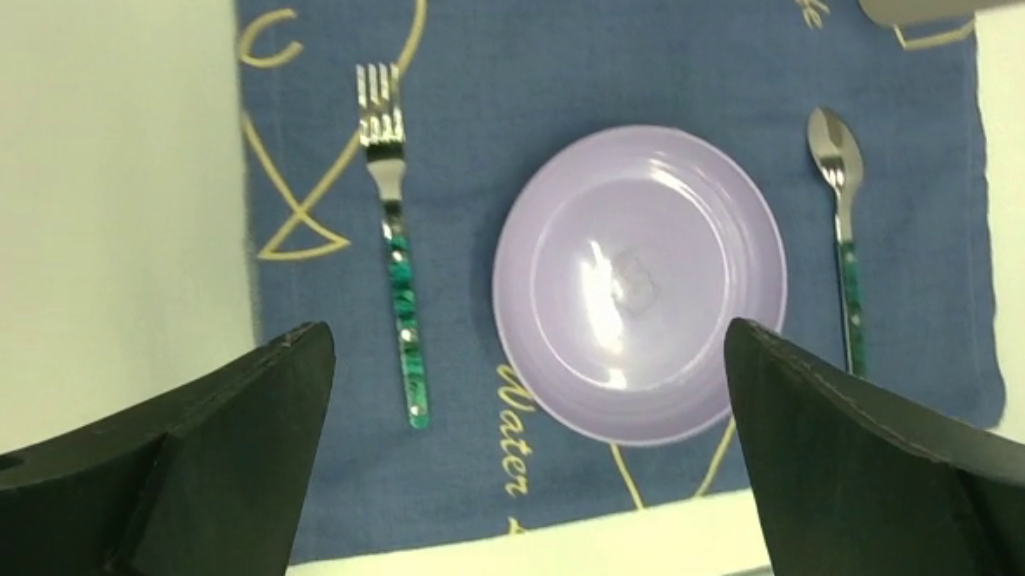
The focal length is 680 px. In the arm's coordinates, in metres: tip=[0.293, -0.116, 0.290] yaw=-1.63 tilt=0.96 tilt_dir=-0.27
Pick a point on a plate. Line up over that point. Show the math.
Plate: pixel (639, 241)
Spot straight below the gripper: (406, 309)
Gap right in the image ≈ 0.152 m
Gap up in the image ≈ 0.043 m
Image right, in the arm's axes = (cos(yaw), sin(yaw)) = (cos(-1.63), sin(-1.63)) = (-0.059, -0.998)
Image up, in the arm's axes = (-sin(yaw), cos(yaw)) = (0.998, -0.059)
Move = gap right * image right + gap up * image up = 0.152 * (-0.059, -0.998) + 0.043 * (0.998, -0.059) = (0.034, -0.154) m
Goal = tip + move = (0.293, -0.116) + (0.034, -0.154) = (0.327, -0.270) m
Length of the move = sqrt(0.034^2 + (-0.154)^2) = 0.158 m
Lined up before the move (within 0.02 m)? 0.158 >= 0.02, so no
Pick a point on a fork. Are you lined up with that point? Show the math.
Fork: pixel (380, 84)
Spot straight below the gripper: (406, 309)
Gap right in the image ≈ -0.016 m
Gap up in the image ≈ 0.133 m
Image right, in the arm's axes = (cos(yaw), sin(yaw)) = (cos(-1.63), sin(-1.63)) = (-0.059, -0.998)
Image up, in the arm's axes = (-sin(yaw), cos(yaw)) = (0.998, -0.059)
Move = gap right * image right + gap up * image up = -0.016 * (-0.059, -0.998) + 0.133 * (0.998, -0.059) = (0.134, 0.008) m
Goal = tip + move = (0.293, -0.116) + (0.134, 0.008) = (0.427, -0.108) m
Length of the move = sqrt(0.134^2 + 0.008^2) = 0.134 m
Lined up (within 0.02 m)? 0.134 >= 0.02, so no
